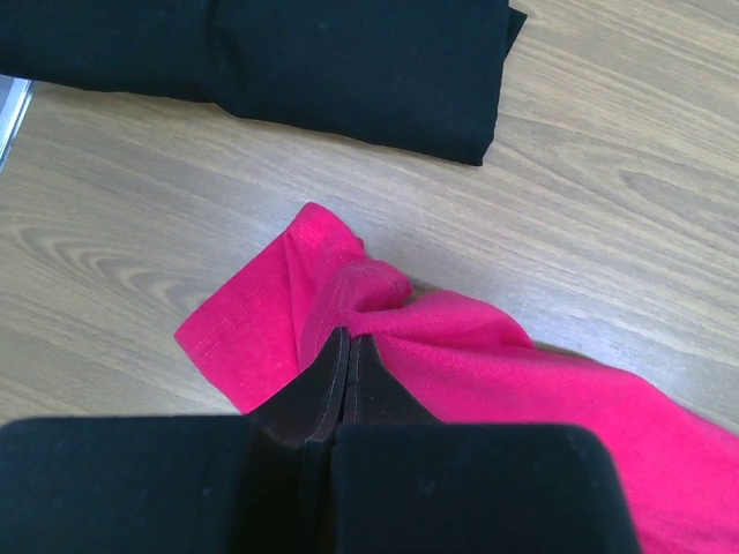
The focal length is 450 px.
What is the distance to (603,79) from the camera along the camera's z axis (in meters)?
0.276

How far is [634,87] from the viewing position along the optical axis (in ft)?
0.908

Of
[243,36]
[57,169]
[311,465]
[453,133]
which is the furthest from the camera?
[57,169]

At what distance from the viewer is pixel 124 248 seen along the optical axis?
10.85 inches

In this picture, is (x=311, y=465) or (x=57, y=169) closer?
(x=311, y=465)

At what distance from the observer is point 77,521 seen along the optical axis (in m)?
0.030

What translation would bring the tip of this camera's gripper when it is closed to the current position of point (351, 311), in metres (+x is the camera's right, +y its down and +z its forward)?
(-0.002, -0.007, 0.039)

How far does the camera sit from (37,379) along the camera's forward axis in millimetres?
277

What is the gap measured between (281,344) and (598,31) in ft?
0.889

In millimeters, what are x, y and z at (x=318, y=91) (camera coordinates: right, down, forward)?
(-28, -99, 234)

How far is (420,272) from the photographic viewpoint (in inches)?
10.93

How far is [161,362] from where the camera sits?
10.92 inches

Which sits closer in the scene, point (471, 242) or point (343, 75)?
point (343, 75)

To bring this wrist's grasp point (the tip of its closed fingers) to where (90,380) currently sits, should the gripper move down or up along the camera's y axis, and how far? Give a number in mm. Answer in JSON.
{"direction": "down", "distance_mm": 42}

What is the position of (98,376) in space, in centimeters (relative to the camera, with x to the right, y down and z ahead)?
(-17.0, 5.8, 27.7)

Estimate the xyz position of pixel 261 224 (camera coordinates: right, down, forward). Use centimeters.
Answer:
(-6.8, -3.5, 27.6)

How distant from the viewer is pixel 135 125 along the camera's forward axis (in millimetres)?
274

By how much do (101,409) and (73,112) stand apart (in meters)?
0.183

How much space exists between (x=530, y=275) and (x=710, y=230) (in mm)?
117

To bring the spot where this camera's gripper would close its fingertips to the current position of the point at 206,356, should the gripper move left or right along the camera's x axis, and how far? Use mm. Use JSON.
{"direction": "left", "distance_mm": 91}

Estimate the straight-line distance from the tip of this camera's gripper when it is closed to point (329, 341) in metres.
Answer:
0.020

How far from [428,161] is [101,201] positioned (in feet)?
0.665

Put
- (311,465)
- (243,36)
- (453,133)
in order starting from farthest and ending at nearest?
(453,133) → (243,36) → (311,465)

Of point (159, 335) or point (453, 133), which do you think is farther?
point (159, 335)

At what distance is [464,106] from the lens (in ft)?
0.810

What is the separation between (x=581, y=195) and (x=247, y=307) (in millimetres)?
214

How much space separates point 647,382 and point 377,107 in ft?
0.747
